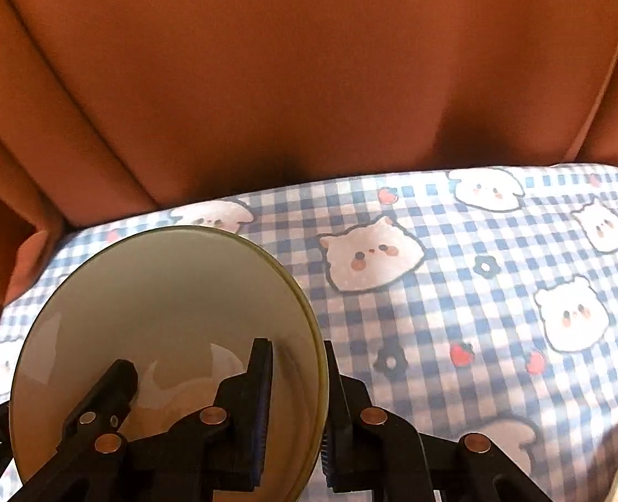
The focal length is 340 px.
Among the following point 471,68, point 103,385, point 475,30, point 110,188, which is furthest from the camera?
point 110,188

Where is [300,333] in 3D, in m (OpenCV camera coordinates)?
(-0.003, 0.025, 0.100)

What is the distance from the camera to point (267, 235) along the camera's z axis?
35.9 centimetres

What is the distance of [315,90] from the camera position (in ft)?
0.973

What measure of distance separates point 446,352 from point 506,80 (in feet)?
0.936

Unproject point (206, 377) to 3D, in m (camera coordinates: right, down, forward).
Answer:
(-0.045, 0.055, 0.136)

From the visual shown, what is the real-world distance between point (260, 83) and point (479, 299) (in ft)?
0.941

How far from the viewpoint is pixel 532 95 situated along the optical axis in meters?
0.296

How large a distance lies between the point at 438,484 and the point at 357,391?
0.114 feet

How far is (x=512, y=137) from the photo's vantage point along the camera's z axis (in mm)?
351

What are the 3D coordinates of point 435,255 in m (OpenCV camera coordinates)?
(0.128, 0.003, 0.325)

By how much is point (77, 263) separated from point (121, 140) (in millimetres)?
180

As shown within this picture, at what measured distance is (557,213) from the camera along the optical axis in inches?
13.56

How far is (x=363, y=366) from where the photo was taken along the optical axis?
0.268 meters

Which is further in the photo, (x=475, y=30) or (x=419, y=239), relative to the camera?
(x=419, y=239)

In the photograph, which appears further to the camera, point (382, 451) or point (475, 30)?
point (475, 30)

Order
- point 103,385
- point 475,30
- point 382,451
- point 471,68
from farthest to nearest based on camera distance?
1. point 471,68
2. point 475,30
3. point 103,385
4. point 382,451

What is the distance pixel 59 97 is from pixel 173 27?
13.0 cm

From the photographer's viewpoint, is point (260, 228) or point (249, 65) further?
point (260, 228)

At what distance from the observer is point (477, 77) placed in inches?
11.18

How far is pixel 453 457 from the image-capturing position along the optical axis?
65 millimetres

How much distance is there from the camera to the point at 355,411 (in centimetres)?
7.9

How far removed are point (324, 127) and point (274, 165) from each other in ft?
0.248
